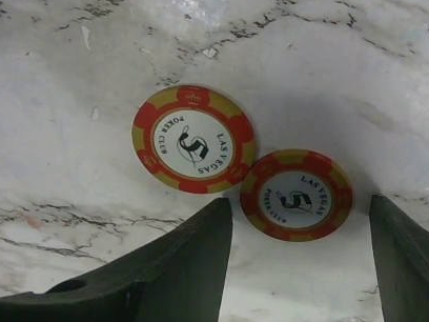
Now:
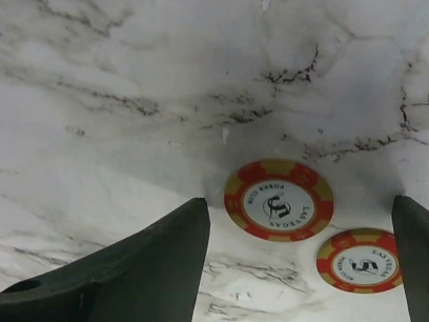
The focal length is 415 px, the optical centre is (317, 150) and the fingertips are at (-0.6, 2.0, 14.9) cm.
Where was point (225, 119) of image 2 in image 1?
[81, 14]
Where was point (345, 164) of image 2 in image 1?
[227, 60]
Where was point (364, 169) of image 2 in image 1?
[250, 65]
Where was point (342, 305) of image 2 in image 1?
[276, 263]
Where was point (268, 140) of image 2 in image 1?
[134, 37]
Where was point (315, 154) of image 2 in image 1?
[190, 50]
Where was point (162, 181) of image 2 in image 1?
[32, 109]
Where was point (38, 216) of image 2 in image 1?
out of view
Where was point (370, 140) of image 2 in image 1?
[246, 23]
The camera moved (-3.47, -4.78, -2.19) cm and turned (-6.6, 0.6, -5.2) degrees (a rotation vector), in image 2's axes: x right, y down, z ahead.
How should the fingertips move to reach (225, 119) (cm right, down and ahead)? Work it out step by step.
Same point in image 1: (81, 14)
Lens distortion: small
With the camera's turn undone = (81, 14) rotated by (6.6, -0.6, 5.2) degrees = (80, -65)
Disparity in y = -65 − 119 = -184 px
Pixels from centre = -65 − 150 = -215 px
Depth = (focal length × move down − pixels from centre × move ahead) / disparity = (415 × (-4.78) − (-215) × (-2.19)) / (-184) = (-1983.7 − 470.85) / (-184) = -2454.55 / (-184) = 13.3 cm
Right of the camera = (x − centre x) × depth / focal length = (225 − 317) × 13.3 / 415 = -2.9 cm
Down from the camera = (y − centre y) × depth / focal length = (119 − 150) × 13.3 / 415 = -1.0 cm
Offset = (right, down, depth) − fingertips = (-2.9, -1.0, 13.3) − (-0.6, 2.0, 14.9) = (-2.3, -3.0, -1.6) cm
Is that point where the fingertips would close? no
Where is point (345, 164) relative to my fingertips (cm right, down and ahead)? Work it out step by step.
Same point in image 1: (227, 60)
Lens distortion: small
With the camera's turn undone = (227, 60) rotated by (6.6, -0.6, 5.2) degrees = (230, 0)
Disparity in y = 0 − 164 = -164 px
Pixels from centre = 0 − 150 = -150 px
Depth = (focal length × move down − pixels from centre × move ahead) / disparity = (415 × (-4.78) − (-150) × (-2.19)) / (-164) = (-1983.7 − 328.5) / (-164) = -2312.2 / (-164) = 14.1 cm
Right of the camera = (x − centre x) × depth / focal length = (345 − 317) × 14.1 / 415 = 1.0 cm
Down from the camera = (y − centre y) × depth / focal length = (164 − 150) × 14.1 / 415 = 0.5 cm
Offset = (right, down, depth) − fingertips = (1.0, 0.5, 14.1) − (-0.6, 2.0, 14.9) = (1.6, -1.5, -0.8) cm
Is that point where the fingertips would close? maybe
